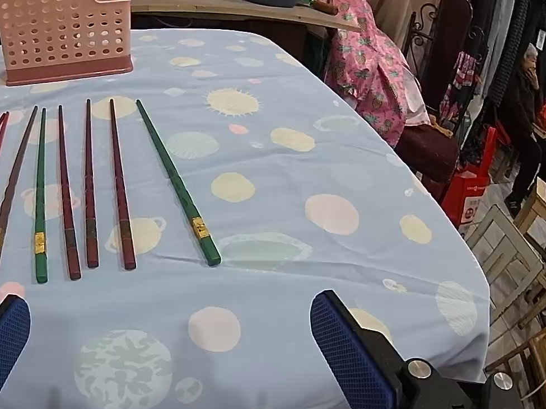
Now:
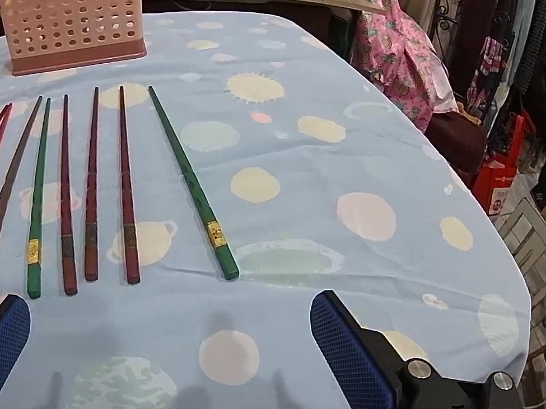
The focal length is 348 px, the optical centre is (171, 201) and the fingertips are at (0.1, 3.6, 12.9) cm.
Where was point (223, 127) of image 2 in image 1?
[204, 137]
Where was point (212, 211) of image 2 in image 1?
[196, 208]
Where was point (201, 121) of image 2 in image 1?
[184, 132]
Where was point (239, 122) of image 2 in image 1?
[218, 133]
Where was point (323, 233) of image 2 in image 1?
[294, 227]
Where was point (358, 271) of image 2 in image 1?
[325, 259]
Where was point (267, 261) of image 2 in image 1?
[245, 250]
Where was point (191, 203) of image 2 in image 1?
[178, 202]
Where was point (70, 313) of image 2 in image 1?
[74, 294]
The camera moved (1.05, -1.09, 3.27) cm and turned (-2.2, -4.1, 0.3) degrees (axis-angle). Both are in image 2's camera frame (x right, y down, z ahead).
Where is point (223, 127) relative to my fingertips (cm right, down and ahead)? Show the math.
Same point in image 1: (204, 137)
Lens distortion: small
Without the rotation = (204, 137) rotated by (2.2, 4.1, -0.3) degrees = (229, 122)
Shift in x = 229 − 223 = 6 px, too small to triangulate
Estimated depth ≈ 29.9 cm
Right of the camera = (x − centre x) × depth / focal length = (223 − 171) × 29.9 / 348 = 4.5 cm
Down from the camera = (y − centre y) × depth / focal length = (127 − 201) × 29.9 / 348 = -6.4 cm
Offset = (right, down, depth) − fingertips = (4.5, -6.4, 29.9) − (0.1, 3.6, 12.9) = (4.4, -10.0, 17.0) cm
Would the fingertips close on that exact spot? no
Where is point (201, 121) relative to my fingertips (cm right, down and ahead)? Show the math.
Same point in image 1: (184, 132)
Lens distortion: small
Without the rotation = (184, 132) rotated by (2.2, 4.1, -0.3) degrees = (209, 117)
Shift in x = 209 − 201 = 8 px, too small to triangulate
Estimated depth ≈ 30.7 cm
Right of the camera = (x − centre x) × depth / focal length = (201 − 171) × 30.7 / 348 = 2.6 cm
Down from the camera = (y − centre y) × depth / focal length = (121 − 201) × 30.7 / 348 = -7.1 cm
Offset = (right, down, depth) − fingertips = (2.6, -7.1, 30.7) − (0.1, 3.6, 12.9) = (2.5, -10.7, 17.8) cm
Would the fingertips close on that exact spot? no
